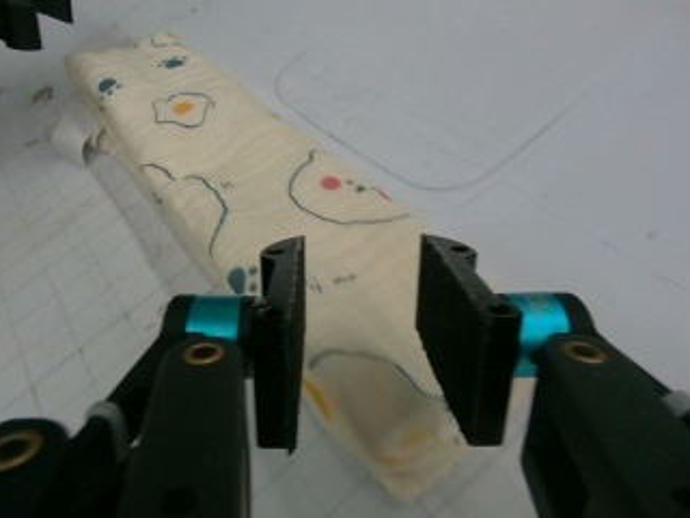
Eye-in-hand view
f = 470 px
Input: When you look at this picture and think about how far things are from the camera, which would you say is nearer, pixel <208, 139> or pixel <434, 37>? Tell me briefly.
Output: Closer: pixel <208, 139>
Input: Can you tell how far pixel <578, 469> is from the camera? Tell me briefly.
Output: Roughly 57 mm.
Input: Which of the two, pixel <428, 85> or pixel <436, 460>, is further from the camera? Answer in a sentence.
Output: Pixel <428, 85> sits farther back.
Input: What depth would a depth sensor at the camera report for pixel <555, 70>? Answer in a sentence.
Output: Pixel <555, 70> sits about 223 mm away.
Input: In this picture, how far from the camera is pixel <686, 225>? Answer in a sentence.
Output: I'd estimate 167 mm.
Input: Pixel <436, 460> and pixel <434, 37>: distance? Tell me briefly.
Output: Straight line: 216 mm.
